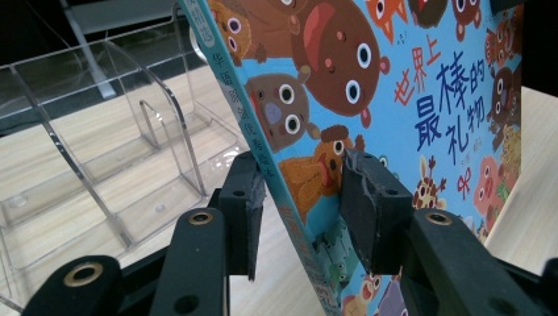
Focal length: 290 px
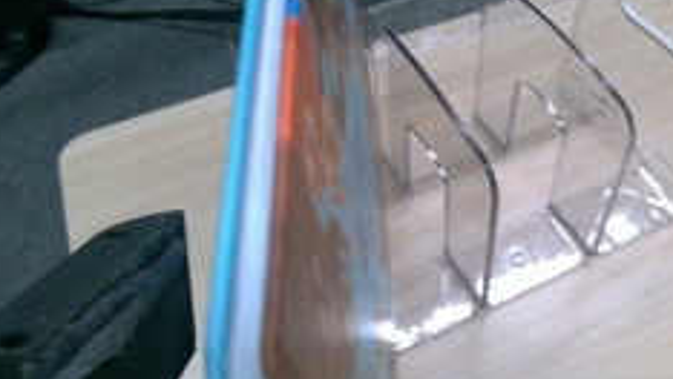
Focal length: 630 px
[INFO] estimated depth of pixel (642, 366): 33.0 cm
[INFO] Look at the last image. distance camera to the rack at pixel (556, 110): 34.9 cm
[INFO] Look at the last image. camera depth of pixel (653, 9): 35.7 cm
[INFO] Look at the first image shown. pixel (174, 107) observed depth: 22.2 cm
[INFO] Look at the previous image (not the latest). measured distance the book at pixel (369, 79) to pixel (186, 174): 22.6 cm
